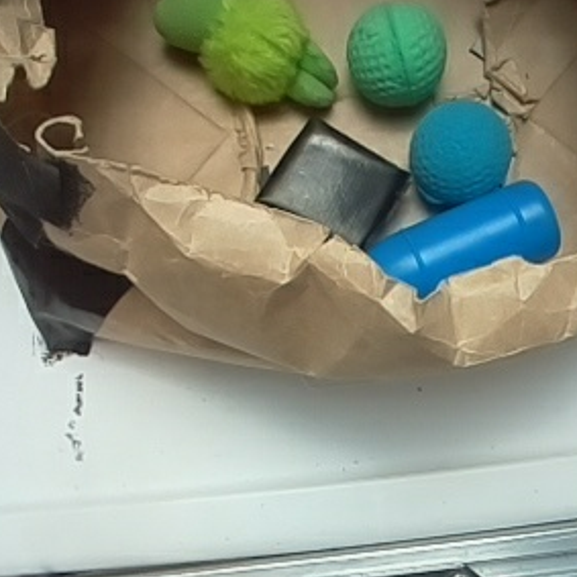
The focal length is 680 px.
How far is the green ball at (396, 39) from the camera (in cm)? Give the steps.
Actual span ≈ 4.0 cm
Edge pixels: (396, 3), (396, 107)
Apparent span = 107 - 3 = 104 px
Depth = focal length · actual span / apparent span = 680 · 4.0 / 104 = 26.2 cm
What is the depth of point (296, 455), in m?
0.284
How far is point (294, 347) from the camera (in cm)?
19.3
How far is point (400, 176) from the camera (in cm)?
27.0
